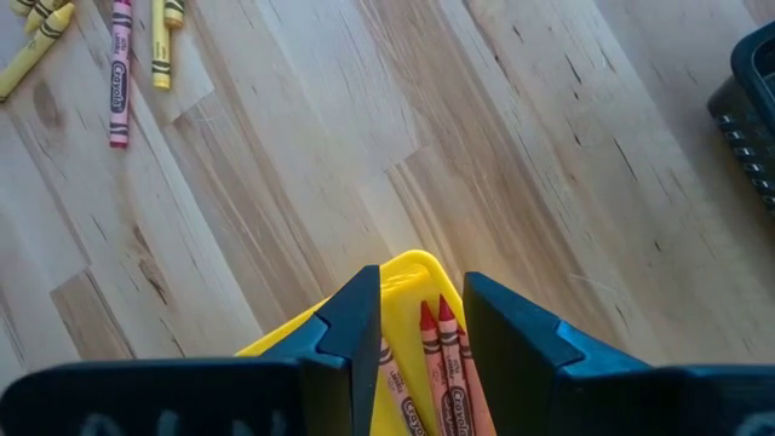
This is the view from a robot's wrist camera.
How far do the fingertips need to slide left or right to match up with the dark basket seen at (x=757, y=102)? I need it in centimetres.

Right 9.5 cm.

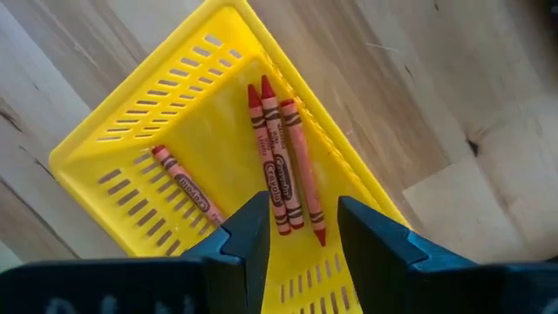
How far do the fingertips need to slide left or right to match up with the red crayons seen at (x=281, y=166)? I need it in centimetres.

Left 1.2 cm.

